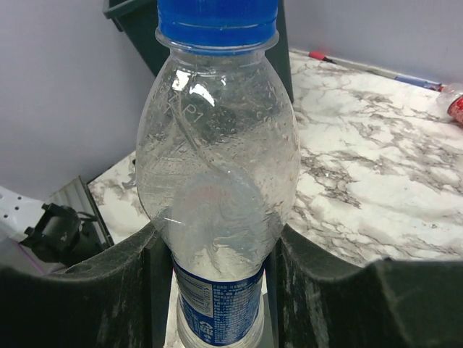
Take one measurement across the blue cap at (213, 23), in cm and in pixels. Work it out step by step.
Physical span ≈ 3.0 cm
Edge pixels: (159, 23), (275, 23)
Span in the image = 275 − 159 = 116 px
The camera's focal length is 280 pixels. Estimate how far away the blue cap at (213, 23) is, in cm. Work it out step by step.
Distance = focal length × physical span ÷ span in the image = 280 × 3.0 ÷ 116 = 7.2 cm
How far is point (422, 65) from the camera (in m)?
0.61
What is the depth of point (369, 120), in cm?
58.7
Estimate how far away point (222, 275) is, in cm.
9.9
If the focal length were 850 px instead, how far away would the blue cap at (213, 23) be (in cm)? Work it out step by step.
Distance = focal length × physical span ÷ span in the image = 850 × 3.0 ÷ 116 = 22.0 cm
